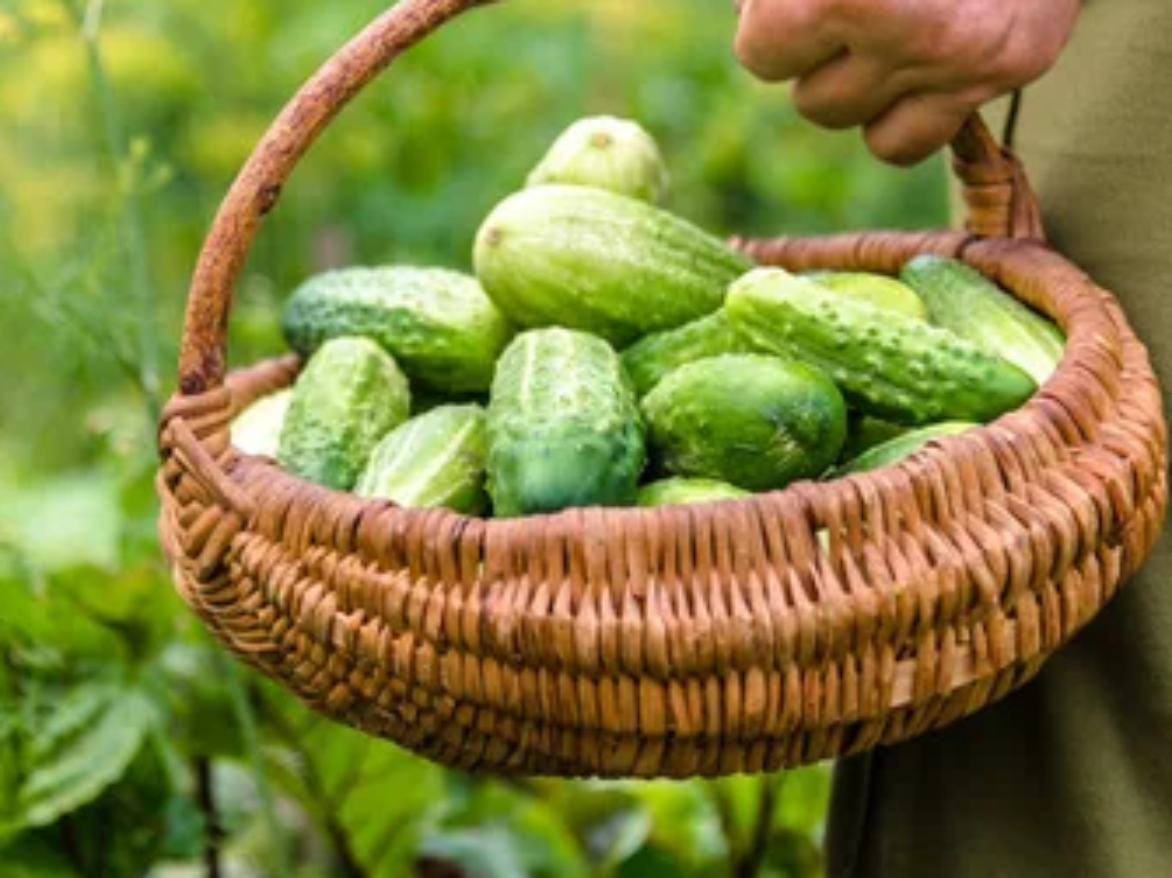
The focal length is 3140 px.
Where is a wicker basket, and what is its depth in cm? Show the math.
Pixel: (669, 578)
Opposite edges: (166, 508), (1159, 515)
Size in pixels = √((1159 − 166)² + (515 − 508)²) = 993 px
True size ≈ 29.2 cm
Distance from the camera = focal length × true size ÷ size in pixels = 3140 × 29.2 ÷ 993 = 92.3 cm
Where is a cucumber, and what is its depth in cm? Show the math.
Pixel: (876, 351)
Opposite edges: (729, 295), (1019, 404)
Size in pixels = √((1019 − 729)² + (404 − 295)²) = 310 px
True size ≈ 10.0 cm
Distance from the camera = focal length × true size ÷ size in pixels = 3140 × 10.0 ÷ 310 = 101.3 cm
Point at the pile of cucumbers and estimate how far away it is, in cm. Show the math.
Pixel: (631, 358)
Opposite edges: (232, 428), (1065, 344)
Size in pixels = √((1065 − 232)² + (428 − 344)²) = 837 px
True size ≈ 27.8 cm
Distance from the camera = focal length × true size ÷ size in pixels = 3140 × 27.8 ÷ 837 = 104.3 cm
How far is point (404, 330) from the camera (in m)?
1.11
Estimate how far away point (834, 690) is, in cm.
90.9
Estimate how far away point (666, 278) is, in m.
1.09
